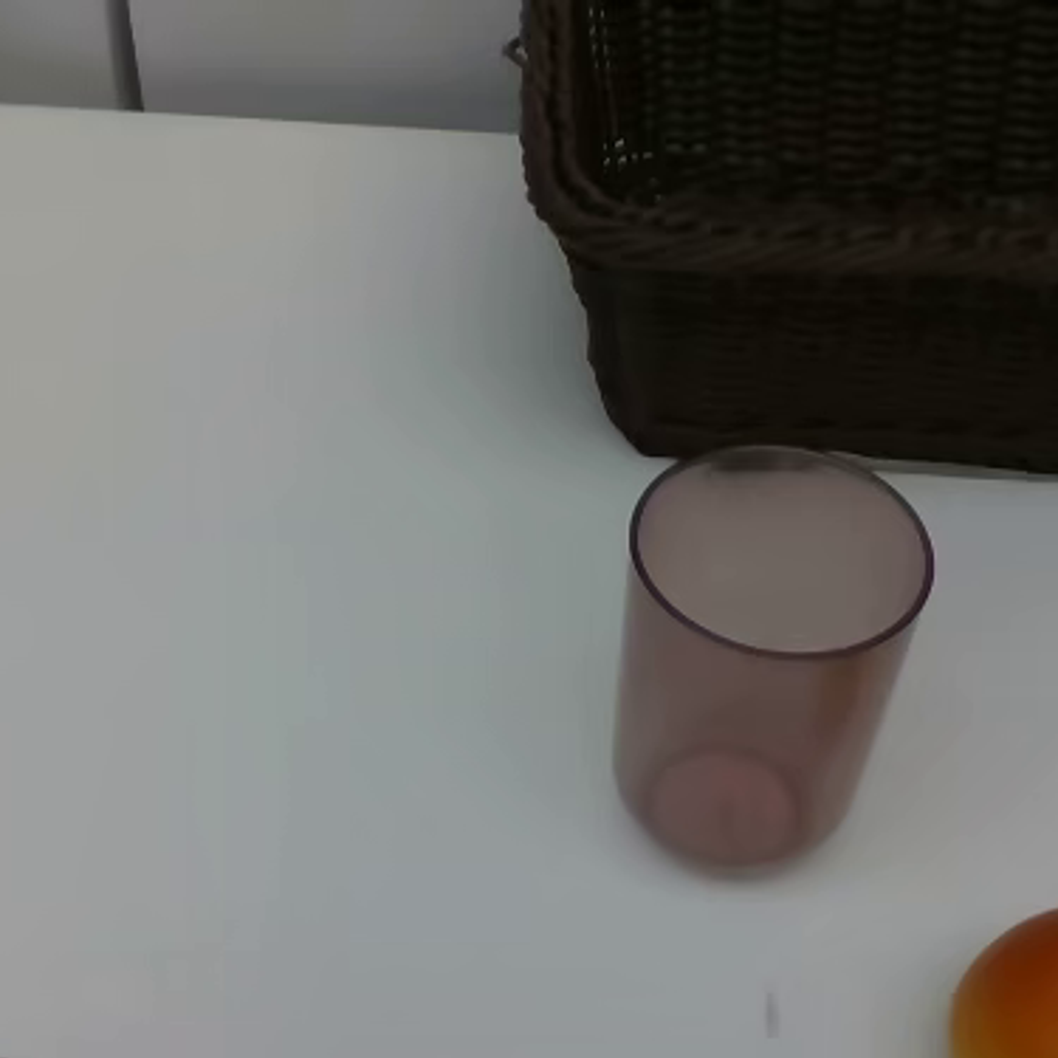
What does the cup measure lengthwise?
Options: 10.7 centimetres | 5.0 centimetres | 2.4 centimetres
10.7 centimetres
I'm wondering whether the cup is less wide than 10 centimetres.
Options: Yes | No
Yes
